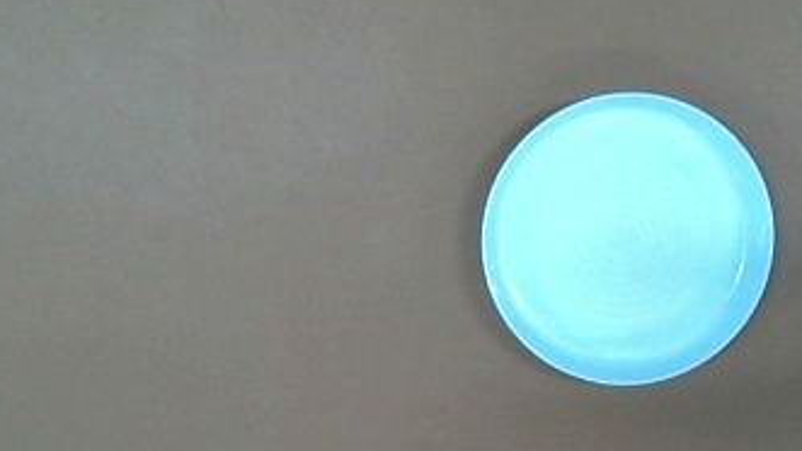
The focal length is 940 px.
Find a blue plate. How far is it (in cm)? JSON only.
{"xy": [631, 212], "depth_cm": 60.7}
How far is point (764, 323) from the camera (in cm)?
62.3
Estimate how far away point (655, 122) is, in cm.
59.4
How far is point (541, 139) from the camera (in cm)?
59.2
